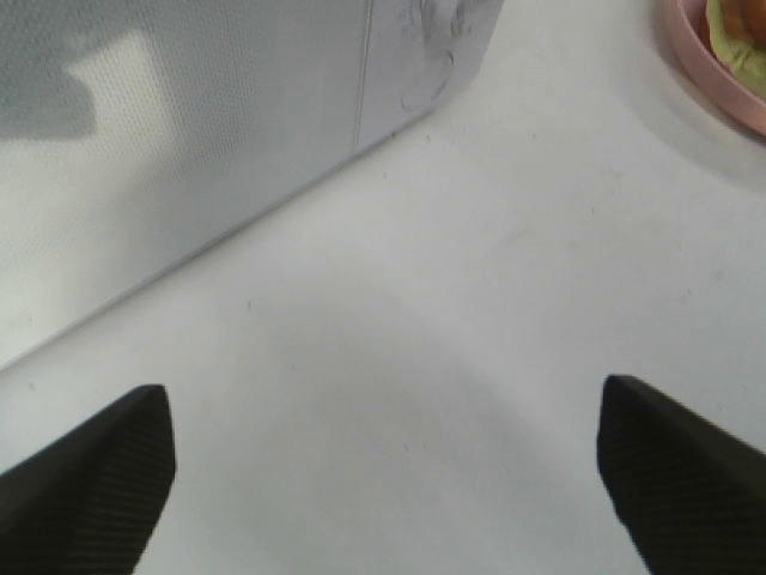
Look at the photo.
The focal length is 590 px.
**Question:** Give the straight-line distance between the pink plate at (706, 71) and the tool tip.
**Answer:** Roughly 40.2cm.

